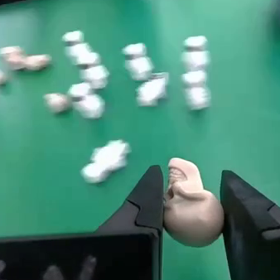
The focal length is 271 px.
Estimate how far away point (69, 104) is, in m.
0.249
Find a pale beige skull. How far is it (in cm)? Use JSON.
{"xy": [191, 213], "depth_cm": 8.8}
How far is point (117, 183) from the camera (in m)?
0.192
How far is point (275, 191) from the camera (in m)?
0.175
